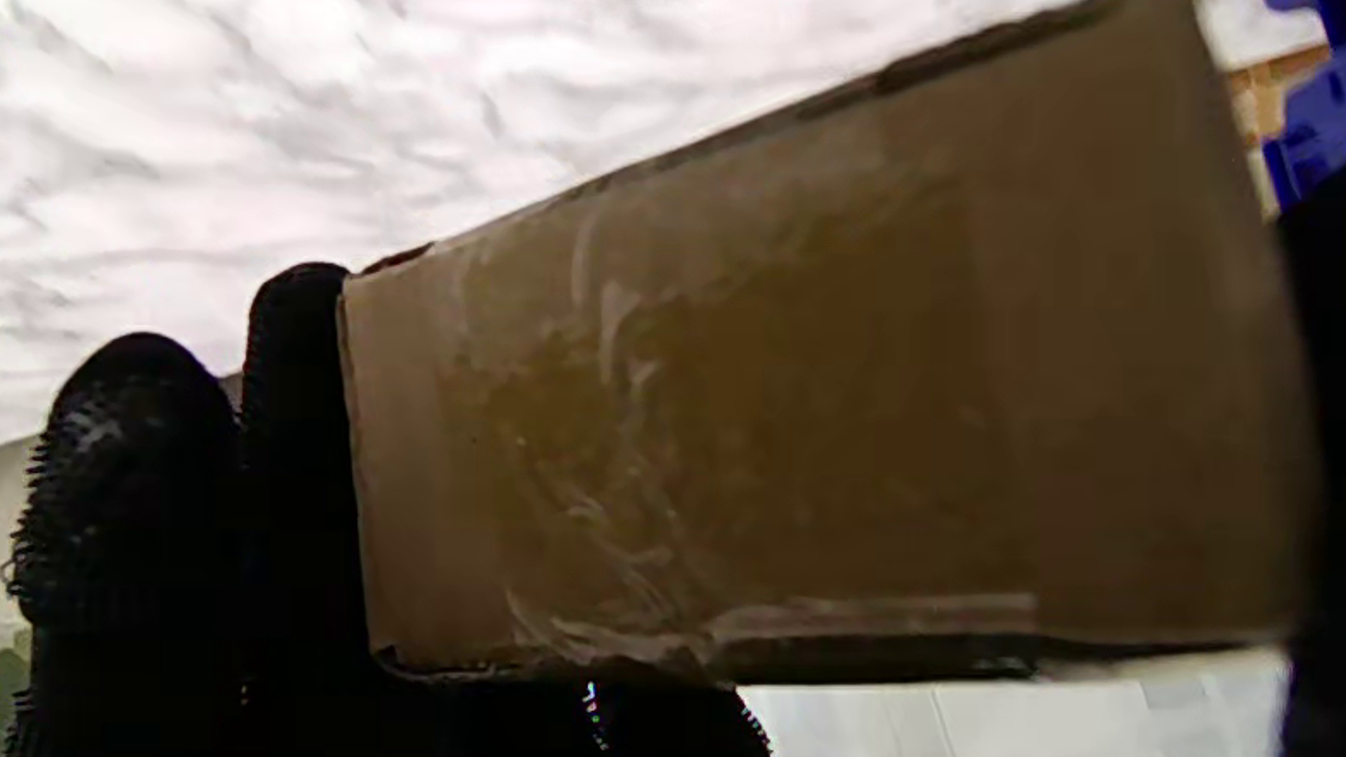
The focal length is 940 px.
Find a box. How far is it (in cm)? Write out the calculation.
Position in the image: (825, 360)
Edge pixels: (353, 427), (1287, 299)
Apparent size = sqrt((1287 - 353)**2 + (427 - 299)**2) = 943 px
Real size ~ 7.5 cm
Distance = focal length * real size / apparent size = 940 * 7.5 / 943 = 7.5 cm
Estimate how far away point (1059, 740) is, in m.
0.575
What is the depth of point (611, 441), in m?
0.078
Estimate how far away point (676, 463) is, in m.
0.075
